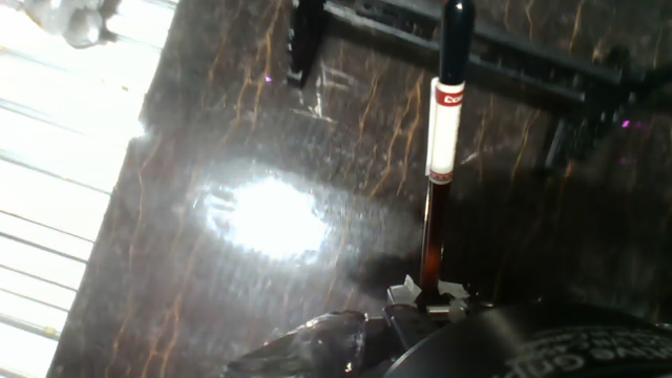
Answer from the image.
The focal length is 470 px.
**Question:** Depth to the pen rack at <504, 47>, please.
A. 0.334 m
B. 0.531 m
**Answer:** A.

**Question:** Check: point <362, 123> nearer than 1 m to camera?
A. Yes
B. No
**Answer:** A.

